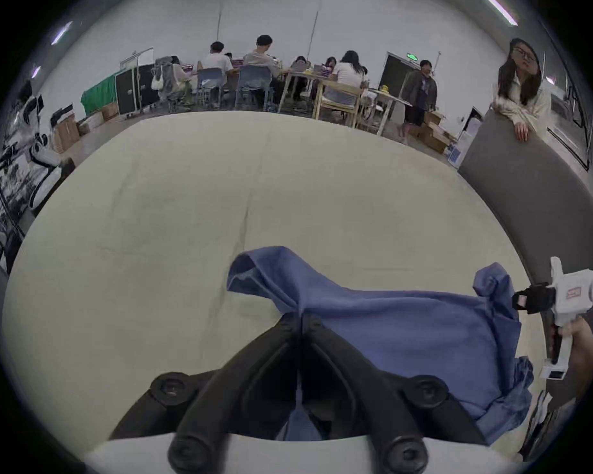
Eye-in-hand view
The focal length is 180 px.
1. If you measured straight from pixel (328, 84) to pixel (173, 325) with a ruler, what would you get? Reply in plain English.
Roughly 2534 millimeters.
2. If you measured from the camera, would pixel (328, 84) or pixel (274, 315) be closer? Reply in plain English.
It's pixel (274, 315).
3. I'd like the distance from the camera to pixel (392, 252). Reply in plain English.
Close to 283 millimeters.
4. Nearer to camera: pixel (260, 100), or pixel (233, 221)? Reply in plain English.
Pixel (233, 221) is closer to the camera.
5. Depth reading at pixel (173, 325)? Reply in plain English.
About 164 millimeters from the camera.
